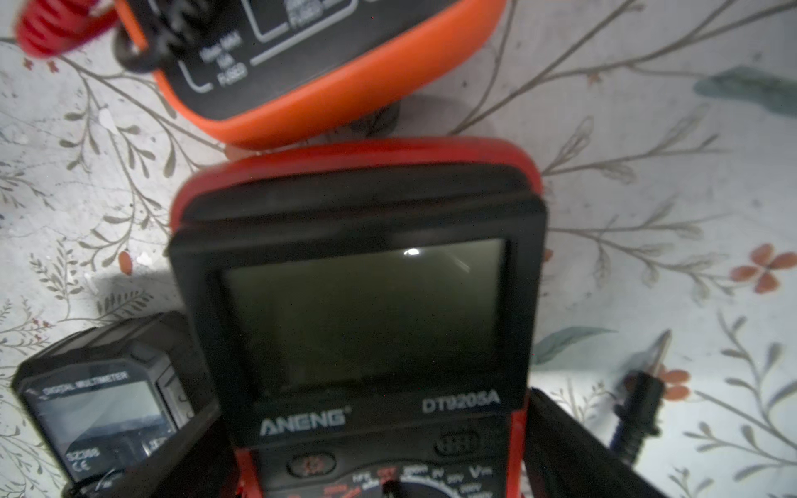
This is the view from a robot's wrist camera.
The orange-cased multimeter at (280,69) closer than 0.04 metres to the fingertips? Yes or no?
no
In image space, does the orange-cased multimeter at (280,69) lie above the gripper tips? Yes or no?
yes
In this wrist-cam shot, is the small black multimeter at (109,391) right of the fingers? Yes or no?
no
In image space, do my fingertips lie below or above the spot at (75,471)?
above
